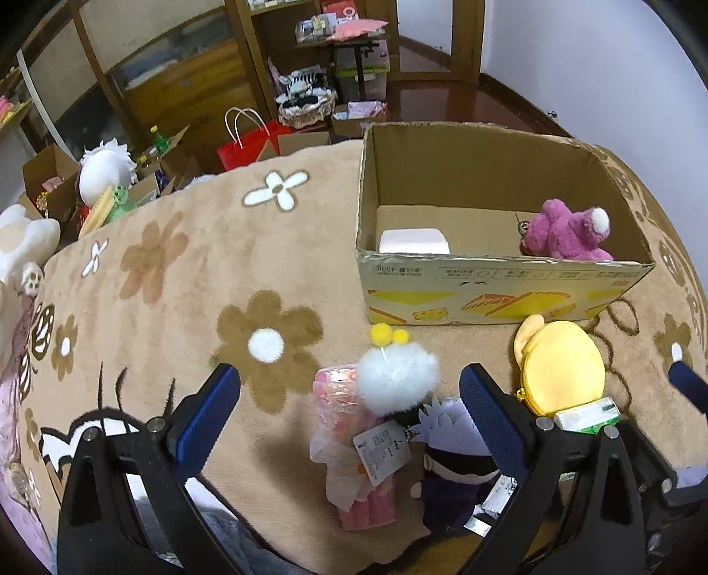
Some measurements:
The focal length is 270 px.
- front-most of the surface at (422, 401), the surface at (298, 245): surface at (422, 401)
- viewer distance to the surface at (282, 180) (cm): 35.3
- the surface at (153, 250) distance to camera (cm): 32.2
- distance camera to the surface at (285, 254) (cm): 28.9
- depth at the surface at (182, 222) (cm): 33.7
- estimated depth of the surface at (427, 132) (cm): 20.6
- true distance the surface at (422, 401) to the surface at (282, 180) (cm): 32.6
